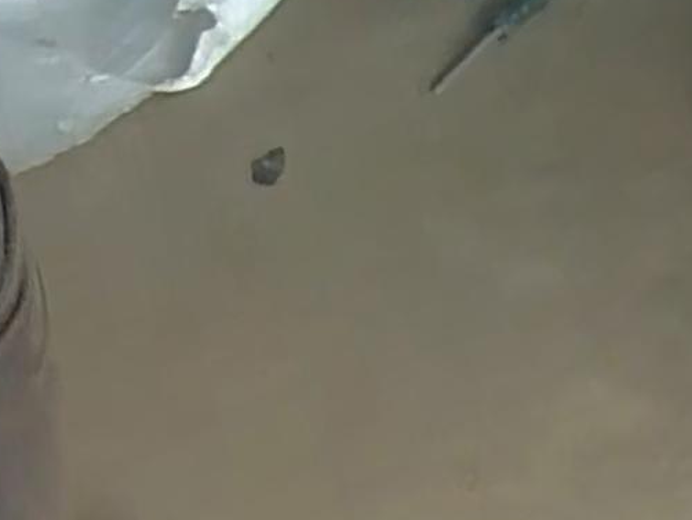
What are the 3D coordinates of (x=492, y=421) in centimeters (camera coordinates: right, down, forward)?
(10.7, 11.8, 79.1)

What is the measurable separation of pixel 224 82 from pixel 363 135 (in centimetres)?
14.4

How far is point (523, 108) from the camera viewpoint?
98.8cm

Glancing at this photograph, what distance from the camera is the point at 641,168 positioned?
94.0cm

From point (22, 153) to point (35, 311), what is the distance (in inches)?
21.65

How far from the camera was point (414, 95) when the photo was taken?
0.993 meters

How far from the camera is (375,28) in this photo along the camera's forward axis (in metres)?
1.019

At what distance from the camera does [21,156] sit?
91.1 cm

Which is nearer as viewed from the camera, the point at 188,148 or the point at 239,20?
the point at 188,148

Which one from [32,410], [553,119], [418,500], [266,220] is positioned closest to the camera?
[32,410]

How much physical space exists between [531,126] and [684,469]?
0.342 m

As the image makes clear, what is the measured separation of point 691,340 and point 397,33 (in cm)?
39.4

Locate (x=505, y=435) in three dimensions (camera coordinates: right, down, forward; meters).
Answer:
(0.115, 0.127, 0.784)

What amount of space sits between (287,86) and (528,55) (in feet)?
0.764

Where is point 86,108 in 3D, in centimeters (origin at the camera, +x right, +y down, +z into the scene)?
(-23.8, -13.9, 95.3)

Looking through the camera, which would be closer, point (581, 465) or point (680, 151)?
point (581, 465)

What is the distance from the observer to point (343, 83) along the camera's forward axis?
3.240 ft

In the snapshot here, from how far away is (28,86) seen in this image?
2.998ft

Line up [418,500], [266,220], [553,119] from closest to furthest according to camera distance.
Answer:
[418,500], [266,220], [553,119]

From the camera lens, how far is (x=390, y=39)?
1016 mm

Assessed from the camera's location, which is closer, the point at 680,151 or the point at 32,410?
the point at 32,410

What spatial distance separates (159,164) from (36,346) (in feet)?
1.647

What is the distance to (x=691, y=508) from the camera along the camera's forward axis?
2.477 ft
